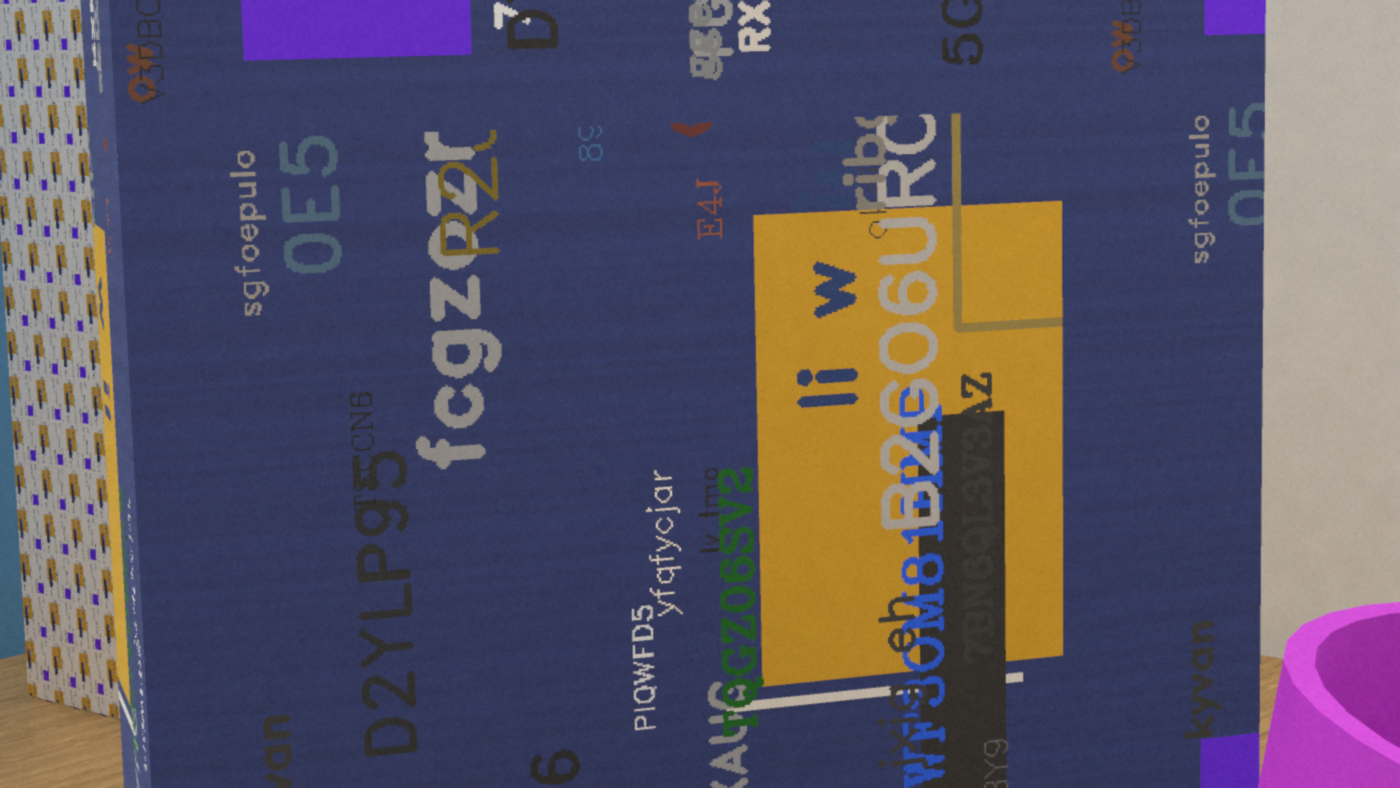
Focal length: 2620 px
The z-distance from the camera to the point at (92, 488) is 3.45 m.
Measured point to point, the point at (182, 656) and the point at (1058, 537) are 0.17 m apart.
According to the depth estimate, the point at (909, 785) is 0.50 m from the camera.
